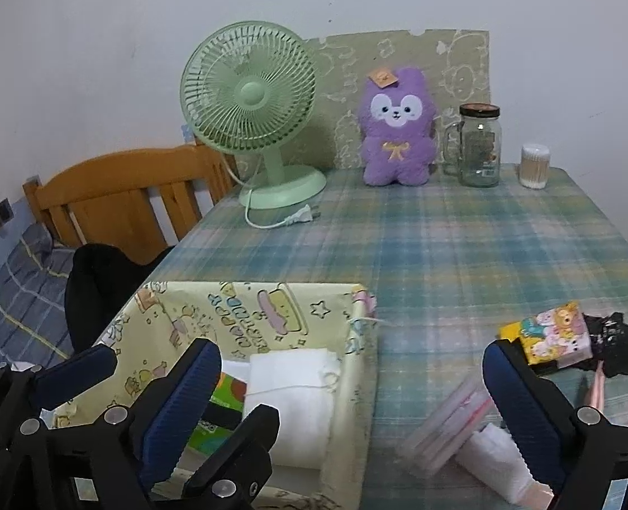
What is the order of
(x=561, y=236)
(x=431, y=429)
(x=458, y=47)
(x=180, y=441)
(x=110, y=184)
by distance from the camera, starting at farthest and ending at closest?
(x=110, y=184), (x=458, y=47), (x=561, y=236), (x=431, y=429), (x=180, y=441)

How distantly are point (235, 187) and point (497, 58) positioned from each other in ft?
1.986

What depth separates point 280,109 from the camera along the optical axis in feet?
1.607

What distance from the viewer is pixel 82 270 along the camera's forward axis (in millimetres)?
738

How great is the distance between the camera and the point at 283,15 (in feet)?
1.833

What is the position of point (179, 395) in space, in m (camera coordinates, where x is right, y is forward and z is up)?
(-0.039, 0.087, -0.040)

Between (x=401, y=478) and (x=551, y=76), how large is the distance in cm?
70.8

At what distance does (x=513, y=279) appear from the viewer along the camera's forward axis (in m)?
0.341

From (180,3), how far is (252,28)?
0.341 m

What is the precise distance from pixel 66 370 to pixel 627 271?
53.4cm

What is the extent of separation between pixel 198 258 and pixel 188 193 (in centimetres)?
37.4

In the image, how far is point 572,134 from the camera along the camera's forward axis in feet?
1.754

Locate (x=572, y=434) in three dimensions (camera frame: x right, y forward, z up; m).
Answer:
(0.060, 0.057, -0.044)

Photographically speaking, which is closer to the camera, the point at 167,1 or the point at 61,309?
the point at 167,1

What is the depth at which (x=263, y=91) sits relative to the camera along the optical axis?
0.460m

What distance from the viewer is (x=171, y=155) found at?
2.483 feet

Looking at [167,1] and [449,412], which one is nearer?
[449,412]

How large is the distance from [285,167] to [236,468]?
0.670 m

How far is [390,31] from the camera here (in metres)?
0.534

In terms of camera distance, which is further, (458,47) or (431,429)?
(458,47)

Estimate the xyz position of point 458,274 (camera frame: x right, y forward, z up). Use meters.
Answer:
(0.165, 0.370, -0.023)

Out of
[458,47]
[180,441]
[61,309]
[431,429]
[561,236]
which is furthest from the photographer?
[61,309]

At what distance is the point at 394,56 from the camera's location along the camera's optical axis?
56.2cm
